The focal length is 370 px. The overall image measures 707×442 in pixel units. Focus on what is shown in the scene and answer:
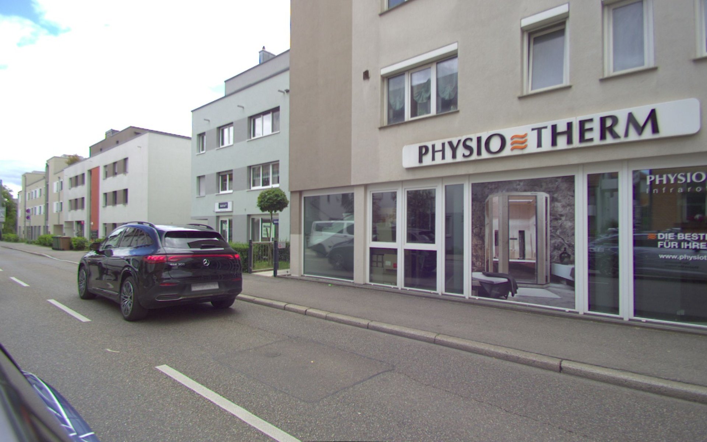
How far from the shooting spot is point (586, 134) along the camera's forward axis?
616 centimetres

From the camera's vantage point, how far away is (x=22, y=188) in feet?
242

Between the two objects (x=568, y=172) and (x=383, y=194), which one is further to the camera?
(x=383, y=194)

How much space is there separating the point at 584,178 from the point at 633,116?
111 centimetres

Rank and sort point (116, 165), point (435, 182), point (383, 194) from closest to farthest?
point (435, 182) → point (383, 194) → point (116, 165)

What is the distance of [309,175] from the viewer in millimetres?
10636

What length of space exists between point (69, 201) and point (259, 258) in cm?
5396

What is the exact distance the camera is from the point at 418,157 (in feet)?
26.6

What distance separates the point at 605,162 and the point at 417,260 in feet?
14.7

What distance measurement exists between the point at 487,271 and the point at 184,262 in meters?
5.63

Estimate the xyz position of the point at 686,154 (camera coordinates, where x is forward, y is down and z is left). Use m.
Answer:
(5.47, -0.94, -5.04)

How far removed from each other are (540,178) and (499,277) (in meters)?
1.97

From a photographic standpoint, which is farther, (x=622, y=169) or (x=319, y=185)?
(x=319, y=185)

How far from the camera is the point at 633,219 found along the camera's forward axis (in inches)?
231

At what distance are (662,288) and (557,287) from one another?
56.5 inches

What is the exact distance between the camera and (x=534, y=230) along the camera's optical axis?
22.4 feet

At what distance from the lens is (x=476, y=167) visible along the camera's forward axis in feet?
24.2

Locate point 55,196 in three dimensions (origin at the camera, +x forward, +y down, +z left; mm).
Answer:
(53464, -3256, 42561)

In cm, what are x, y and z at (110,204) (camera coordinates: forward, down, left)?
(3645, -151, 2360)

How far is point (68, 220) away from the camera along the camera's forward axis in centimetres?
4732

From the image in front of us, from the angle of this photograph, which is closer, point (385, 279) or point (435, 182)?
point (435, 182)

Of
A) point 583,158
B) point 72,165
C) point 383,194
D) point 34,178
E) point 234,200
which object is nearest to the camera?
point 583,158

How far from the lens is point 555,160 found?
21.1 feet
